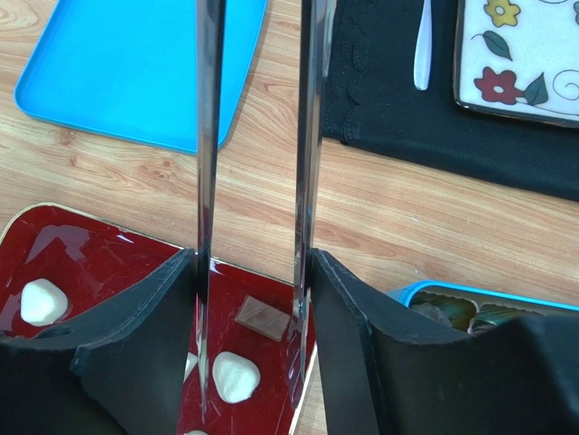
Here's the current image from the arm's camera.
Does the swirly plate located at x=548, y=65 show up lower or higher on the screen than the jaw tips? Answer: higher
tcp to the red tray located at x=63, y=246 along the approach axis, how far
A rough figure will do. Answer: 9 centimetres
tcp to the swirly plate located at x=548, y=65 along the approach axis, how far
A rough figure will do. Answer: 22 centimetres
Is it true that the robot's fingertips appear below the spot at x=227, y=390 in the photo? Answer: no
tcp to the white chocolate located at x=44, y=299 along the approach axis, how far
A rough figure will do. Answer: 4 centimetres
